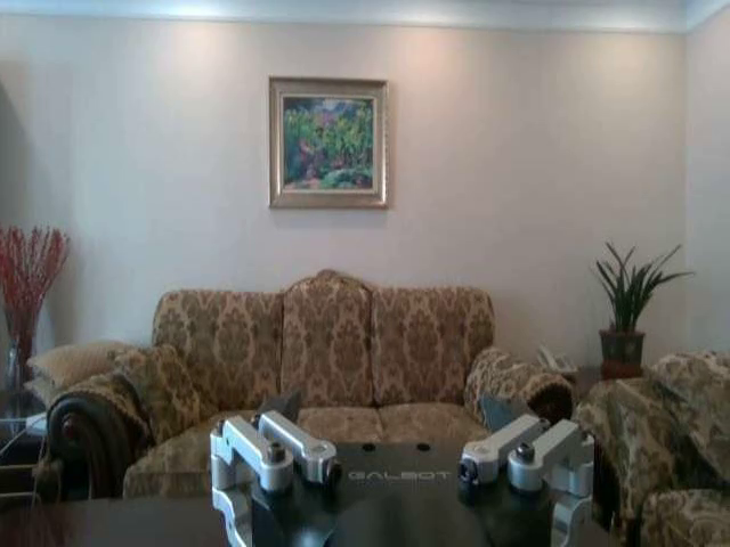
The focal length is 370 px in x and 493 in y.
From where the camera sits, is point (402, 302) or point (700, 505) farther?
point (402, 302)

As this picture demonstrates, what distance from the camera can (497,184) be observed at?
8.750 ft

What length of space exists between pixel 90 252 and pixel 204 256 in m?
0.745

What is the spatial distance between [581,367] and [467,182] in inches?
50.90

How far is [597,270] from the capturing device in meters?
2.718

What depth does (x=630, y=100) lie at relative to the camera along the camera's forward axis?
9.028ft

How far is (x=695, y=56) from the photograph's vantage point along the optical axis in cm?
273.6

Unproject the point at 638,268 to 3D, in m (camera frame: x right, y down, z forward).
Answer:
(2.012, -0.049, 2.747)

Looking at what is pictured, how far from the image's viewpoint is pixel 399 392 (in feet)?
7.231

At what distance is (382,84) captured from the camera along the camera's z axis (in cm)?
259.3

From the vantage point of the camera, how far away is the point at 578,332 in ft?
8.853

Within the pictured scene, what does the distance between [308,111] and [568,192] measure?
1.922 meters

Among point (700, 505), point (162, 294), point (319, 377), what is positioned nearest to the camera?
point (700, 505)

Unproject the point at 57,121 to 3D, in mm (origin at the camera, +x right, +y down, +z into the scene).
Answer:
(-2068, -777, 2459)

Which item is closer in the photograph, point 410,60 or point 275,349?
point 275,349

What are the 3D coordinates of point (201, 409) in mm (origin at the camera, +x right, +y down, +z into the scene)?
(-890, 530, 1972)

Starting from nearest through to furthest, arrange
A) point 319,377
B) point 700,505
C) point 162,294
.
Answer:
point 700,505 → point 319,377 → point 162,294

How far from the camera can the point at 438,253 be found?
263.5cm

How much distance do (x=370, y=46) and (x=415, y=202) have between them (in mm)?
887

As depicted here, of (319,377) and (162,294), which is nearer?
(319,377)

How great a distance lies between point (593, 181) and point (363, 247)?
1.738 m

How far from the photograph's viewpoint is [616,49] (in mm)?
2752

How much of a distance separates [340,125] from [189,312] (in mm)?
1342
